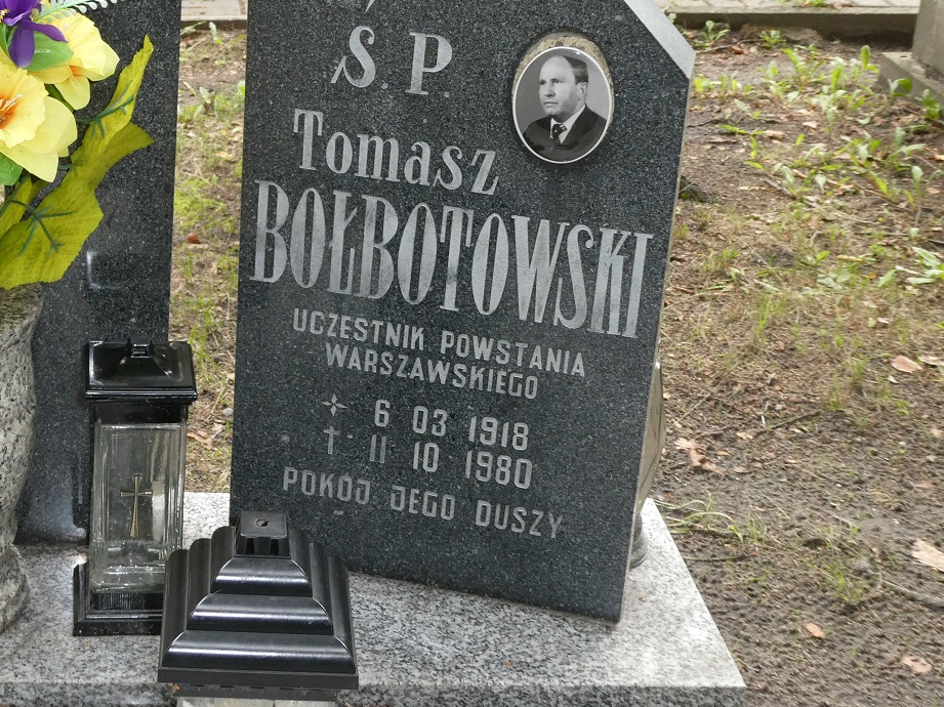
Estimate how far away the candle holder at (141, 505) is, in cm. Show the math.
Edges: (143, 342), (126, 633)
Actual size ≈ 26.3 cm
Size in pixels = √((143 − 126)² + (633 − 342)²) = 291 px
Focal length ≈ 1750 px
Depth = focal length × actual size ÷ size in pixels = 1750 × 26.3 ÷ 291 = 158.2 cm
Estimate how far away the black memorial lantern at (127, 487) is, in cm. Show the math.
Edges: (142, 343), (125, 633)
Actual size ≈ 26.2 cm
Size in pixels = √((142 − 125)² + (633 − 343)²) = 290 px
Depth = focal length × actual size ÷ size in pixels = 1750 × 26.2 ÷ 290 = 158.1 cm
